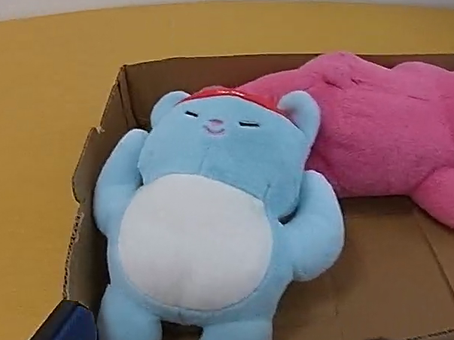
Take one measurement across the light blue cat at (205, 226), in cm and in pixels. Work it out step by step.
Physical size ~ 16.9 cm
Endpoints: (101, 230), (343, 222)
Size in the image = sqrt((343 - 101)**2 + (230 - 222)**2) = 242 px
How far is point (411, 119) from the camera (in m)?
0.39
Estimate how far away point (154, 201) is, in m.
0.27
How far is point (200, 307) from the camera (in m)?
0.27
